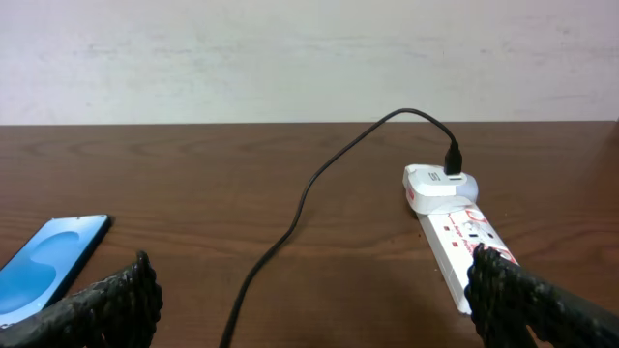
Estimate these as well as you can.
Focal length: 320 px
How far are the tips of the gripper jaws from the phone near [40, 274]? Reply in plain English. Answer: From the end effector fingertips to the phone near [40, 274] it is 13.1 in.
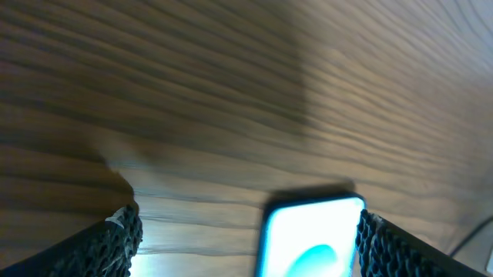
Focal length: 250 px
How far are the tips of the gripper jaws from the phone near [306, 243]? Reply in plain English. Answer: From the end effector fingertips to the phone near [306, 243] it is 2.4 in.
